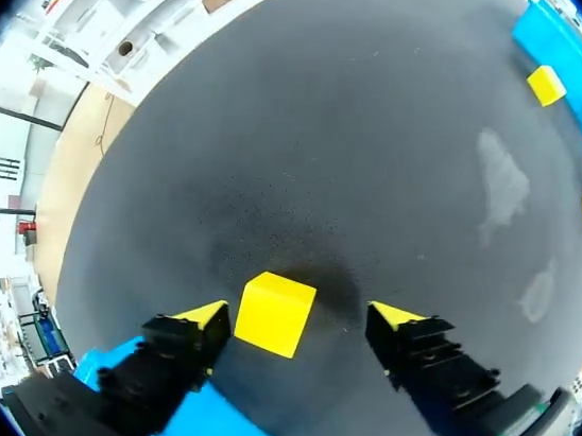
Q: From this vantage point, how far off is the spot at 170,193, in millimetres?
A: Looks like 140 mm.
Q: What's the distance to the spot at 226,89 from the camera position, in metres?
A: It's 0.136 m away.
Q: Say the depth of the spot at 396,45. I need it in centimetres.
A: The camera is 11.3 cm from the spot at 396,45.
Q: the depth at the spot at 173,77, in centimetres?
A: The spot at 173,77 sits about 14.9 cm away.
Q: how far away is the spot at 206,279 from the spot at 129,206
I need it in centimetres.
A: Roughly 9.6 cm in a straight line.
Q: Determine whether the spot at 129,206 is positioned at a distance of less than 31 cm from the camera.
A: yes
